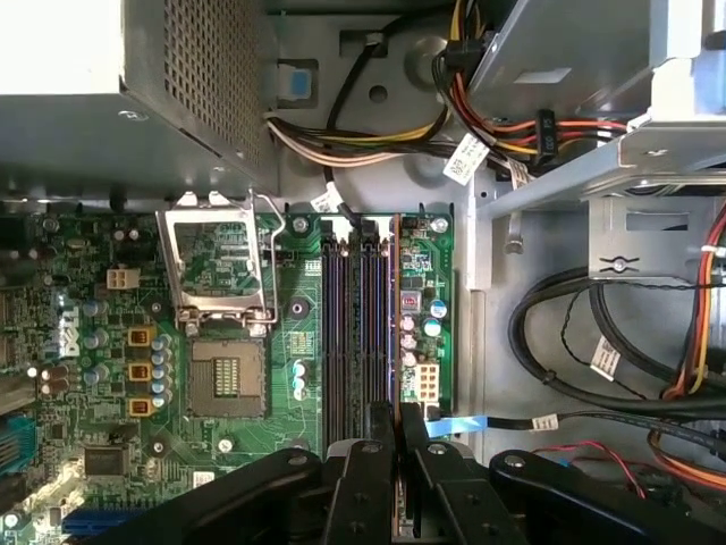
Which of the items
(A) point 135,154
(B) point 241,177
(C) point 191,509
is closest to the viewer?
(C) point 191,509

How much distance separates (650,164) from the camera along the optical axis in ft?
0.382

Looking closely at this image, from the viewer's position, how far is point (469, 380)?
246mm

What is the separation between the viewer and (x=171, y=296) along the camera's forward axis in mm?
233

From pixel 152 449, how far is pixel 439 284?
17.6cm

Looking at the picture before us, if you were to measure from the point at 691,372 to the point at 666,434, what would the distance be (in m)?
0.063

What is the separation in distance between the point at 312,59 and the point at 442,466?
0.215 meters

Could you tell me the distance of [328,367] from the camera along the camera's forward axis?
230mm

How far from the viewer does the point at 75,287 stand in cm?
23.6

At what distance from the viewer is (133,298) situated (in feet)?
0.769

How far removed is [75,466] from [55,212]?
0.137 metres

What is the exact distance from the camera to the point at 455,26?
199 millimetres

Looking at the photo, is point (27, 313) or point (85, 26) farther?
point (27, 313)

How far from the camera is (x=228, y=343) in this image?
0.233 m

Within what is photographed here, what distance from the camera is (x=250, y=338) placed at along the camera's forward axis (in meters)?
0.233

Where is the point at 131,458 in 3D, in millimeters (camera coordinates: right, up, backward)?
(-125, -97, -239)

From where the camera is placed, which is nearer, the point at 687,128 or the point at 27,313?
the point at 687,128

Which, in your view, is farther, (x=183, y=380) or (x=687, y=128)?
(x=183, y=380)

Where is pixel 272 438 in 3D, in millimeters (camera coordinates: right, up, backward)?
(-48, -86, -237)

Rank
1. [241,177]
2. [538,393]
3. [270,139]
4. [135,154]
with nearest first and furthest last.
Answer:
[135,154]
[241,177]
[270,139]
[538,393]

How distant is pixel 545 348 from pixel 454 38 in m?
0.164

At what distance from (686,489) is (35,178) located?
0.347 m

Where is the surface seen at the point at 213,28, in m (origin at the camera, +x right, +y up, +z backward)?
(-0.048, 0.079, -0.142)
